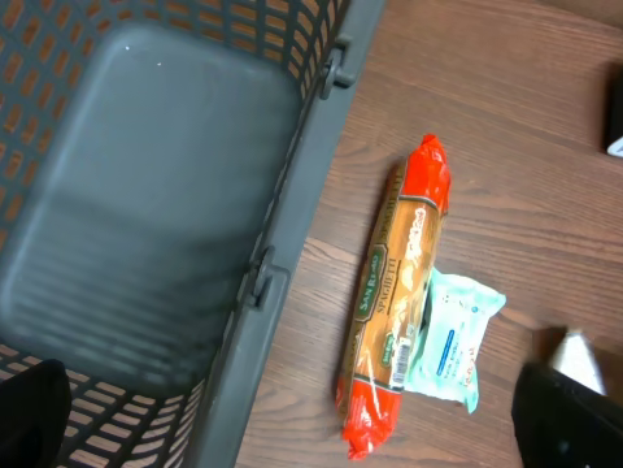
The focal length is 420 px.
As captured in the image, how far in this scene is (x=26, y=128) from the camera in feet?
1.191

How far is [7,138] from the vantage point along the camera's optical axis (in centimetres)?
34.2

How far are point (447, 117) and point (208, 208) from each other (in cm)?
29.3

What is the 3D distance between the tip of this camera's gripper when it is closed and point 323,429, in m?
0.374

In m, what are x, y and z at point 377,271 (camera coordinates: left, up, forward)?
(-0.063, -0.036, 0.419)

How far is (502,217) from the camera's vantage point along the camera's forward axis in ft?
1.597

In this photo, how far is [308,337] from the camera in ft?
1.451

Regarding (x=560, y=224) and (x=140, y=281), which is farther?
(x=560, y=224)

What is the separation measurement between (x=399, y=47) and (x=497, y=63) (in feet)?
0.397

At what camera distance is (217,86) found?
1.474ft

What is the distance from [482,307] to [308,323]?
177 millimetres

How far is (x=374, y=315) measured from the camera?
1.322 ft

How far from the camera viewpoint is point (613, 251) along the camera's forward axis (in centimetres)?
49.6

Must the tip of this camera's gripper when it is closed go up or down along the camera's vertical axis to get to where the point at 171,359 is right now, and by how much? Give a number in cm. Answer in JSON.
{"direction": "down", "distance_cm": 8.8}

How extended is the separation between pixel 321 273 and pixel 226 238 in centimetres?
10.8

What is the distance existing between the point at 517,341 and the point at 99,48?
0.546m

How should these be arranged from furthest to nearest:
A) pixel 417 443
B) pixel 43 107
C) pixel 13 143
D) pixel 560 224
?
pixel 560 224 → pixel 417 443 → pixel 43 107 → pixel 13 143

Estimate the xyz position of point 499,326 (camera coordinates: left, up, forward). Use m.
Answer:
(-0.202, -0.100, 0.467)

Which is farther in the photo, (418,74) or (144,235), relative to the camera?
(418,74)

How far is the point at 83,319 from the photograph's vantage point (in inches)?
15.73

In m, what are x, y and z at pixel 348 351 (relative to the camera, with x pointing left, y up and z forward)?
(-0.035, -0.114, 0.410)

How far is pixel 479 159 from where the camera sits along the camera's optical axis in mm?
495

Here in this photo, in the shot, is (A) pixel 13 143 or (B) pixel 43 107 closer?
(A) pixel 13 143

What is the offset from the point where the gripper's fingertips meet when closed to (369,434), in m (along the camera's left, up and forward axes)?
(-0.058, -0.144, 0.281)

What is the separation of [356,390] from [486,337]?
0.561 feet

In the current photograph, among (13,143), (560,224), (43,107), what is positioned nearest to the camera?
(13,143)

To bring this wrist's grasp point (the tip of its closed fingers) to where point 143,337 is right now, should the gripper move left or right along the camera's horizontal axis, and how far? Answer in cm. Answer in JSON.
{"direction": "left", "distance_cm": 15.8}
